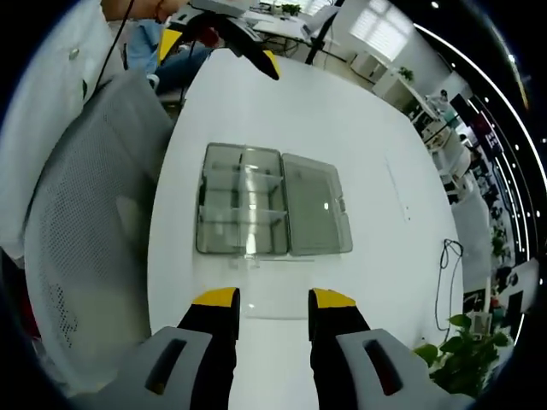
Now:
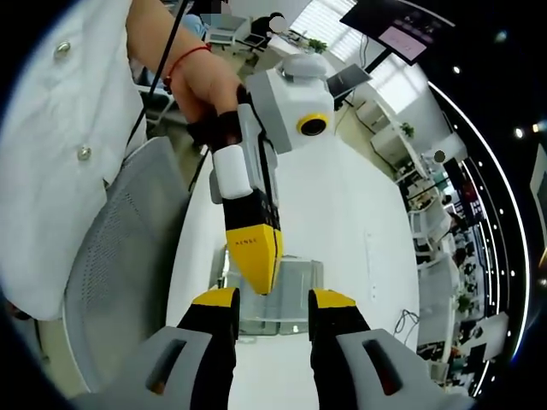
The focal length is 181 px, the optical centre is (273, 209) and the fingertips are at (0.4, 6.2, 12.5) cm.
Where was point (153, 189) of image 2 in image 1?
[130, 114]
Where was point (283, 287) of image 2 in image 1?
[288, 194]
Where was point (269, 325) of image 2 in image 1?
[278, 240]
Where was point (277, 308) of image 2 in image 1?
[286, 220]
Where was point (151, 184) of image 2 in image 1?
[129, 111]
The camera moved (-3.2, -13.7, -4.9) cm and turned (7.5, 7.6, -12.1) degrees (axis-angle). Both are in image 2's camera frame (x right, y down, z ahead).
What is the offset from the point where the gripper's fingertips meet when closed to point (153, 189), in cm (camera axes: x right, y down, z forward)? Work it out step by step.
Same point in image 1: (130, 114)
Lens distortion: too large to triangulate
Depth: about 22.6 cm
Right of the camera: about -18.0 cm
Down from the camera: about -3.0 cm
From the fingertips = (right, down, depth) - fingertips = (-18.0, -3.0, 22.6) - (0.4, 6.2, 12.5) = (-18.4, -9.2, 10.1) cm
Would the fingertips close on that exact spot? no
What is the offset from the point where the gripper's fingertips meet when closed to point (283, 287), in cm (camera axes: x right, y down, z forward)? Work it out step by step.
Same point in image 1: (288, 194)
Lens distortion: too large to triangulate
Depth: about 32.8 cm
Right of the camera: about 1.8 cm
Down from the camera: about 15.2 cm
From the fingertips = (right, down, depth) - fingertips = (1.8, 15.2, 32.8) - (0.4, 6.2, 12.5) = (1.4, 9.0, 20.3) cm
Would the fingertips close on that exact spot? no
